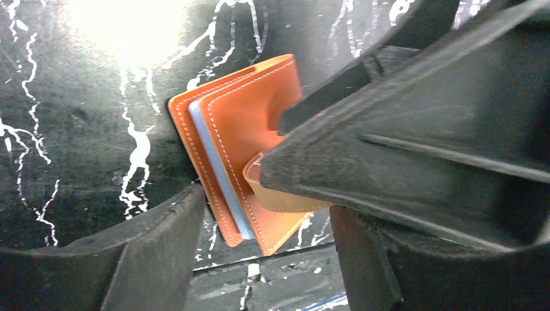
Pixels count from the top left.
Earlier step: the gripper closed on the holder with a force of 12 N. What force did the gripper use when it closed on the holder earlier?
12 N

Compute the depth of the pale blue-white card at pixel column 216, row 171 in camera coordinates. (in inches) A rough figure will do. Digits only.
6

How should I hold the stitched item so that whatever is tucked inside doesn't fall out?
Grip it gently across both outer sides so it stays closed, and keep its open edge facing up.

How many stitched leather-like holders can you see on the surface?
Just one

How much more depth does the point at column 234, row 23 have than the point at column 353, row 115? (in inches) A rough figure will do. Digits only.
3

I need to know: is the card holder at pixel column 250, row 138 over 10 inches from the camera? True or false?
false

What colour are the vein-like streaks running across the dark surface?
The streaks are white.

